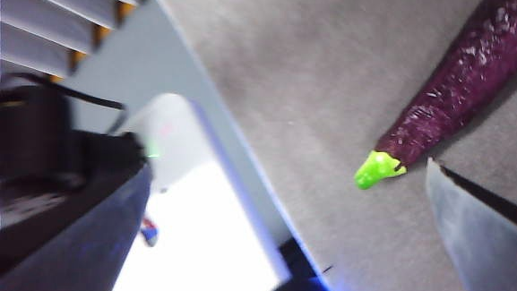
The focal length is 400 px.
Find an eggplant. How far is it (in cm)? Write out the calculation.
Location: (500, 36)
Opposite edges: (437, 68), (486, 104)
Span in the image = √((486 - 437)² + (104 - 68)²) = 61 px
Actual span ≈ 3.6 cm
Distance = focal length × actual span / span in the image = 400 × 3.6 / 61 = 23.6 cm
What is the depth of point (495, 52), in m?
0.237
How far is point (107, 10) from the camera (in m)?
1.502
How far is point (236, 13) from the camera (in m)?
0.369
